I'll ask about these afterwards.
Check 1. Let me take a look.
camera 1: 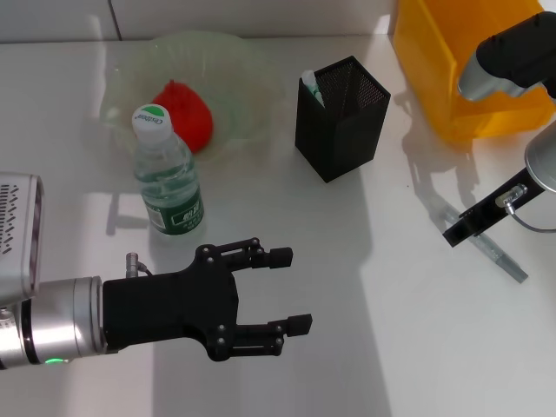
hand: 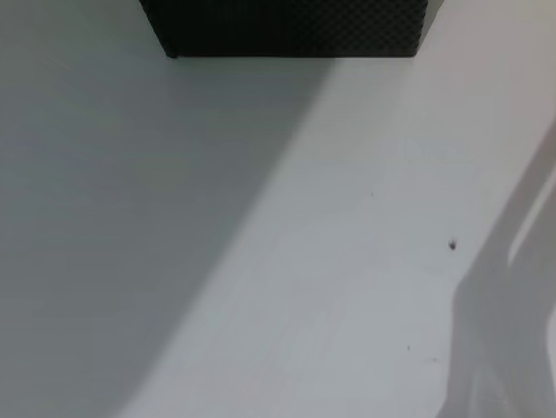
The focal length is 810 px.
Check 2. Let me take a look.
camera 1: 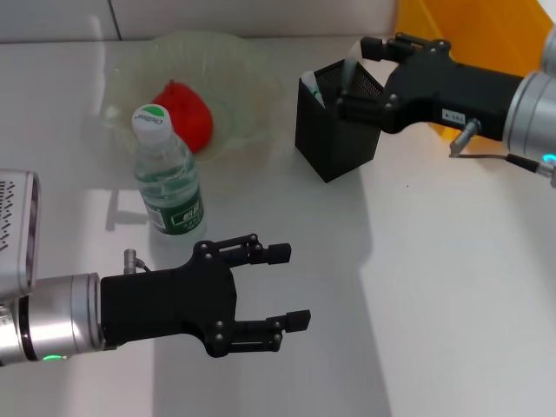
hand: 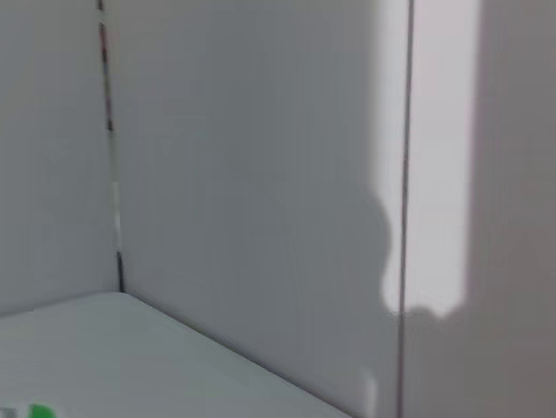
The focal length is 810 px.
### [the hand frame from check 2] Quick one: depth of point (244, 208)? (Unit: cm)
Point (244, 208) sits about 70.4 cm away.

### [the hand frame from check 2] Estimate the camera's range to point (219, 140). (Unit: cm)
71.2 cm or so.

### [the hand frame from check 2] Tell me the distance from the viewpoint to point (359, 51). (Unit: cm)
It's roughly 56.2 cm from the lens.

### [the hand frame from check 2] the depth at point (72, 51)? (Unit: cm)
About 80.9 cm from the camera.

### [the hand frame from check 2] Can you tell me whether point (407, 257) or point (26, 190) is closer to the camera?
point (407, 257)

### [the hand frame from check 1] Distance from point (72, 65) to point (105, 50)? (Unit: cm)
Best guess: 1.0 cm.

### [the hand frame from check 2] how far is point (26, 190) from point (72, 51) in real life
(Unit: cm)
14.4 cm or so.

